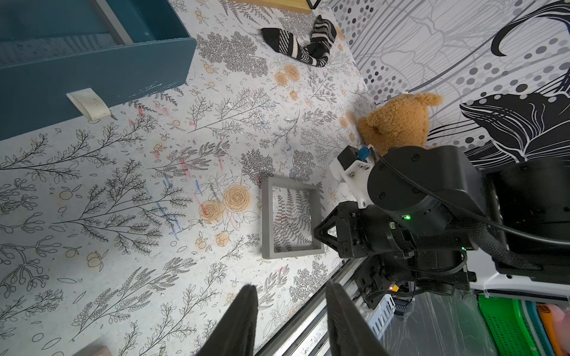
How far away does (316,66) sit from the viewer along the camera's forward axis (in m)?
0.488

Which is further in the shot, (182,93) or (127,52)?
(182,93)

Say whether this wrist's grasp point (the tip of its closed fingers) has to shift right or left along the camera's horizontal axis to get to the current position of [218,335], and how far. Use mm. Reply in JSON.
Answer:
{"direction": "left", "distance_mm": 22}

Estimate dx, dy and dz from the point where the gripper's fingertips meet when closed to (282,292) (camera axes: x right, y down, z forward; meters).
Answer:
(-0.009, 0.109, 0.206)

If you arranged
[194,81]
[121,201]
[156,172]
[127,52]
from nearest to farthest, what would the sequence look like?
[127,52]
[121,201]
[156,172]
[194,81]

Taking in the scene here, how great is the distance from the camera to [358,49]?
2.209 feet

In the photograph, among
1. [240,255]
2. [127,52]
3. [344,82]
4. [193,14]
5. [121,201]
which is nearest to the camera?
[127,52]

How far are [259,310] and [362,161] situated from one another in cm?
25.0

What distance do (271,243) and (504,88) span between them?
641mm

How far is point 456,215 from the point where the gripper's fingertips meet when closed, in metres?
0.153

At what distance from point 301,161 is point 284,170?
4.6 centimetres

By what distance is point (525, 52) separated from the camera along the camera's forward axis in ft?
1.432

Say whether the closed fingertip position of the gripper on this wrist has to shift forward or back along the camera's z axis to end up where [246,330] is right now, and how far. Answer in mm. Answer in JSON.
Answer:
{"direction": "back", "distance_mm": 22}

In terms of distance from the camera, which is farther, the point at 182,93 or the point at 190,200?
the point at 182,93

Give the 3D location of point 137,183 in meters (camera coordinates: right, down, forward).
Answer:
(-0.180, 0.005, 0.238)

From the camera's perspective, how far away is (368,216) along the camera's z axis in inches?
10.64

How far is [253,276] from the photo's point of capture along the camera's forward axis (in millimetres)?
283

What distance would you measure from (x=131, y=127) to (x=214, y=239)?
16.9 cm

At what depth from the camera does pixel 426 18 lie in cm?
53.1

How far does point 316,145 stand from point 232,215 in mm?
225

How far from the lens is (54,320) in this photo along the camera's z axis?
7.07 inches

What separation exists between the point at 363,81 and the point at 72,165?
2.161 ft

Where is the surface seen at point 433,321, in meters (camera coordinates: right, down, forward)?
(0.362, 0.332, 0.496)

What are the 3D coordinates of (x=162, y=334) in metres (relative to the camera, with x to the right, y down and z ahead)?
(-0.138, 0.158, 0.216)

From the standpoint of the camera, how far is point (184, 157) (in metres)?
0.273

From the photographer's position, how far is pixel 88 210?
20.9 centimetres

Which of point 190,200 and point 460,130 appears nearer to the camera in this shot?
point 190,200
